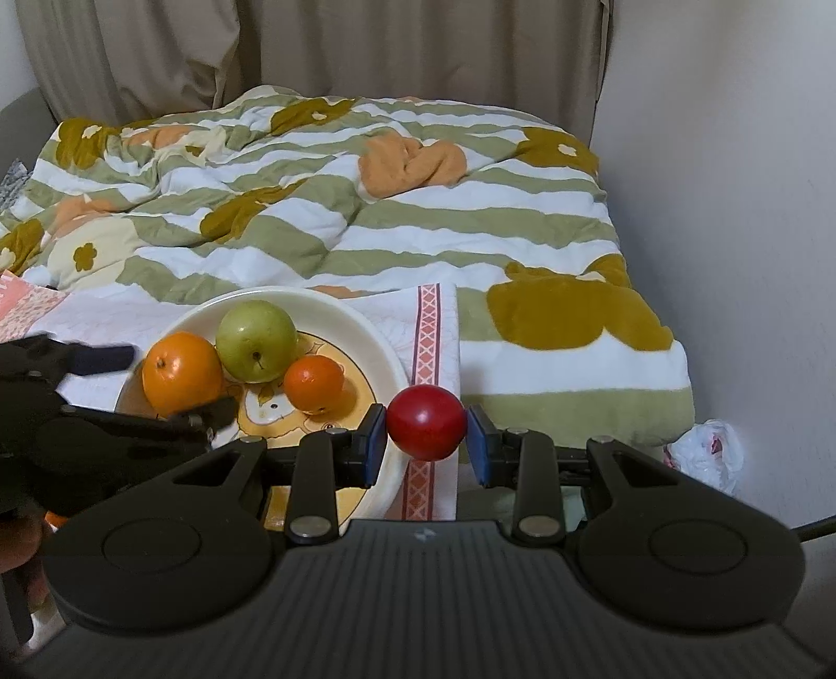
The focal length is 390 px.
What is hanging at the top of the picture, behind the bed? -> A curtain
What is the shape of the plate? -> Round
Estimate depth: the red fruit at (x=426, y=422). Use cm. -> Approximately 13.1 centimeters.
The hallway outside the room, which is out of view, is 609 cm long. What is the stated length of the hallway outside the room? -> The hallway is stated to be 609 cm long.
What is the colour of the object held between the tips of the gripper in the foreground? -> Dark red
I'm wondering whether the red fruit at (x=426, y=422) is less wide than 6.9 centimeters. -> Yes.
